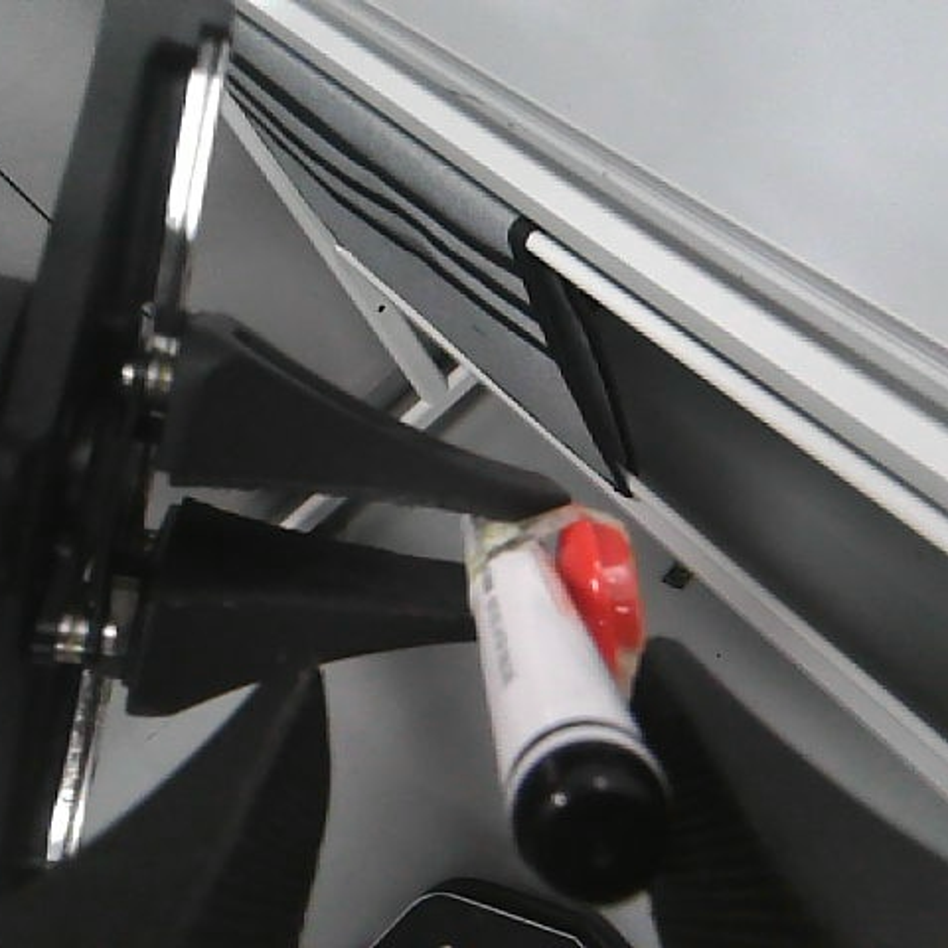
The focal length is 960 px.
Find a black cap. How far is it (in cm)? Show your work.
Position in the image: (591, 808)
Opposite edges: (566, 894), (616, 744)
Size in the image = √((616 - 566)² + (894 - 744)²) = 158 px
True size ≈ 1.4 cm
Depth = focal length × true size / size in the image = 960 × 1.4 / 158 = 8.5 cm
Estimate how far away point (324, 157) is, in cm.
62.2
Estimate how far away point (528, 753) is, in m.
0.095
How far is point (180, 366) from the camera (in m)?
0.146
